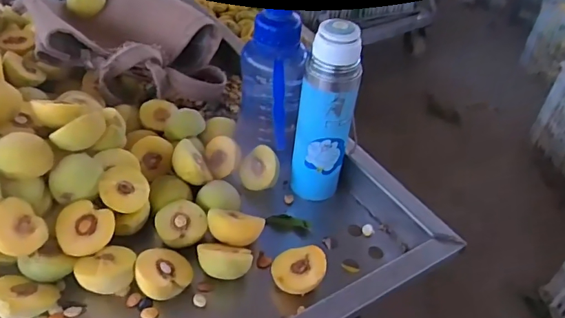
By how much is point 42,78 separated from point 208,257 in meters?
0.399

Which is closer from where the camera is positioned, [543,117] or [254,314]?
[254,314]

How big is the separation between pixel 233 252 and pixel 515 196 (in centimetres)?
119.3

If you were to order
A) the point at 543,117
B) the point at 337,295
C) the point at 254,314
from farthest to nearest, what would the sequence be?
the point at 543,117 → the point at 254,314 → the point at 337,295

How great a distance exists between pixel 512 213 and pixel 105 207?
1.252 metres

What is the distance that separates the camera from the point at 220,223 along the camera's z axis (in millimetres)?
562

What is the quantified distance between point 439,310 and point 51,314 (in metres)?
0.914

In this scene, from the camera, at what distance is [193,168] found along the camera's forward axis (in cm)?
61.5

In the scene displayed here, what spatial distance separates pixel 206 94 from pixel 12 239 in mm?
377

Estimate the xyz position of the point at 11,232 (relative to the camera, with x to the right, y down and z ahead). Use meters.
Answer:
(-0.272, 0.074, 0.474)

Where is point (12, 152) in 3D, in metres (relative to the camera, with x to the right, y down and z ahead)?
(-0.298, -0.007, 0.520)

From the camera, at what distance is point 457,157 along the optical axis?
4.362ft

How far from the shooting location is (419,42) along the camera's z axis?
1.815 m

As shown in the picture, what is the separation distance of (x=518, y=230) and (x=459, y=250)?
3.060ft

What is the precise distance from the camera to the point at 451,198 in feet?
4.280

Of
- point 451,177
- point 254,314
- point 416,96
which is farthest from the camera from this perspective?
point 416,96

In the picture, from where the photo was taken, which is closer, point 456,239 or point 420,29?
point 456,239

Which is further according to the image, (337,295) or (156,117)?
(156,117)

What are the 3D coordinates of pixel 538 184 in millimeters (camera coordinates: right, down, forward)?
(749, 74, 1379)

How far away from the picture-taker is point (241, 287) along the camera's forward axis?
0.548 m

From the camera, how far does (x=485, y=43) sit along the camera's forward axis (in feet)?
6.393

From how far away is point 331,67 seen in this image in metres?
0.525

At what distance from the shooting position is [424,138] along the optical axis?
4.870 feet
